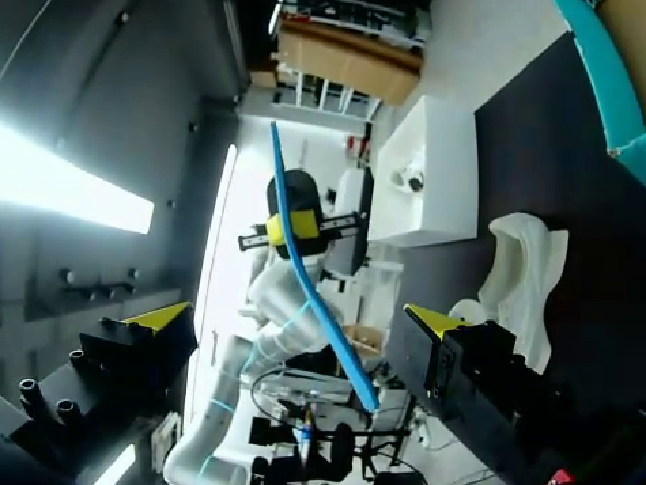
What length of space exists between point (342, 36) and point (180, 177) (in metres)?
3.589

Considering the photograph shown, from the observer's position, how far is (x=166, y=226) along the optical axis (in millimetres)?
4410

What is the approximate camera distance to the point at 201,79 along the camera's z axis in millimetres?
4057

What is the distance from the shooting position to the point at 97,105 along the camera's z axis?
6.511 ft

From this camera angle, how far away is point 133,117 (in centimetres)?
273.0

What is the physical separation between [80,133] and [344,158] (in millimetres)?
4115

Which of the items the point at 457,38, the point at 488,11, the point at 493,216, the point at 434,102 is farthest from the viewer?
the point at 457,38

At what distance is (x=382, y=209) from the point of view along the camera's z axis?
2.969 feet

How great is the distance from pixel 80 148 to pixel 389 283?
11.784 ft

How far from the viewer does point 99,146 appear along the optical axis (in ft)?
7.393

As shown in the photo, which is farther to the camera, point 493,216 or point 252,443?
point 252,443

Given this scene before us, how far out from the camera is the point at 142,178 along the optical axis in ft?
10.969

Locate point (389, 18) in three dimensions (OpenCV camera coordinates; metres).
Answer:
(0.855, -2.566, 2.549)

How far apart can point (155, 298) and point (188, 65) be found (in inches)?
146.34

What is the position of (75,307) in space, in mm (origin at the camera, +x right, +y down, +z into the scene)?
(-2354, 738, 1981)

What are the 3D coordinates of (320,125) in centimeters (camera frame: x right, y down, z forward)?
(-2.8, -209.1, 487.5)

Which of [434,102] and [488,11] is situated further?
[488,11]

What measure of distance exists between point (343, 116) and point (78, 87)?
167.85 inches

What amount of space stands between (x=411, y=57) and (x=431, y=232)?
123.90 inches

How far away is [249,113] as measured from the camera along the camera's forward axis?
4.800 metres

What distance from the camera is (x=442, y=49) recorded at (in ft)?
7.288

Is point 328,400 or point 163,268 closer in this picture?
point 328,400

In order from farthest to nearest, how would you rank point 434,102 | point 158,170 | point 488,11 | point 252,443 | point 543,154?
1. point 252,443
2. point 158,170
3. point 488,11
4. point 434,102
5. point 543,154
